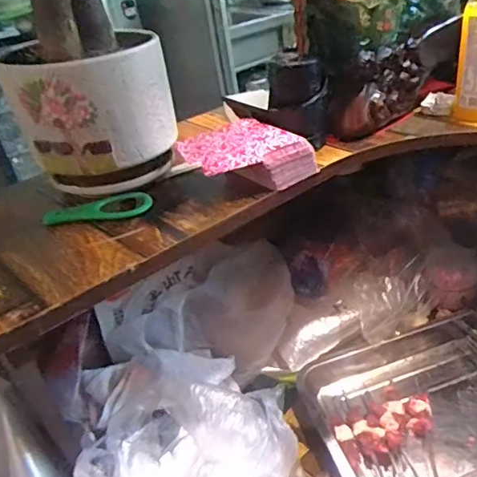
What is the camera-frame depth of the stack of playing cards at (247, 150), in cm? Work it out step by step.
Edge pixels: (179, 141), (316, 172)
Physical size parallel to the image plane ≈ 14.0 cm
Apparent size = √((316 - 179)² + (172 - 141)²) = 140 px
Focal length ≈ 510 px
Depth = focal length · physical size / apparent size = 510 · 14.0 / 140 = 51.0 cm
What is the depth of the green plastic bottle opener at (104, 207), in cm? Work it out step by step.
Edge pixels: (42, 220), (153, 201)
Physical size parallel to the image plane ≈ 10.6 cm
Apparent size = √((153 - 42)² + (220 - 201)²) = 113 px
Depth = focal length · physical size / apparent size = 510 · 10.6 / 113 = 47.8 cm
